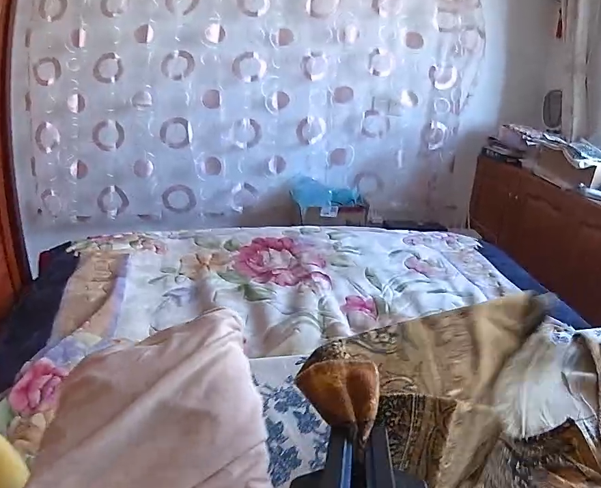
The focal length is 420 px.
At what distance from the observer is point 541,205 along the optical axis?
1728 millimetres

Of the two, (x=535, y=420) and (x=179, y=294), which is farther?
(x=179, y=294)

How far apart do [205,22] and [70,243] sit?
1134 millimetres

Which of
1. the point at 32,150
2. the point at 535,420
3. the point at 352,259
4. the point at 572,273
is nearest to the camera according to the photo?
the point at 535,420

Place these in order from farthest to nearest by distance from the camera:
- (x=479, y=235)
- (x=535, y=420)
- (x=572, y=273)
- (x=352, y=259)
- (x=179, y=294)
(x=479, y=235) > (x=572, y=273) > (x=352, y=259) > (x=179, y=294) > (x=535, y=420)

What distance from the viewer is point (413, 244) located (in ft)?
4.565

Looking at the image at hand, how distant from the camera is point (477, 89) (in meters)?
2.031

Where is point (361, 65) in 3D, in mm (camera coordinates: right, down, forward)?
(263, -880, 1900)

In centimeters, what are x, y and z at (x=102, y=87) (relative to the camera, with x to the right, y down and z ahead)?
(-91.2, -75.5, 168.8)

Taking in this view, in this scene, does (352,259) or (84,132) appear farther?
(84,132)

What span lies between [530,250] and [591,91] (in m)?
0.977

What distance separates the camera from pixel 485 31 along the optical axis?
192.3 cm

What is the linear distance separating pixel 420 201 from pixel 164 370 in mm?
2085

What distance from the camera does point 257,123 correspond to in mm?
1921

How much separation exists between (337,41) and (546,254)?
1.391m

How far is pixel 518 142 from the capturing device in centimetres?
191.0

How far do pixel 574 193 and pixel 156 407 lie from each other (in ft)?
5.935

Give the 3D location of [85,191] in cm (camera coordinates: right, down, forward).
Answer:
(-103.4, -29.6, 183.6)

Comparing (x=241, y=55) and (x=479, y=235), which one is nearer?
(x=241, y=55)

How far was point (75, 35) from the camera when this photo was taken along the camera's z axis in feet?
5.111

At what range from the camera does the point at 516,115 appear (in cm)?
214.3

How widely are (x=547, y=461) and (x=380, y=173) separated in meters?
1.955

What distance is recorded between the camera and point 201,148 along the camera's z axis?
190.2 cm
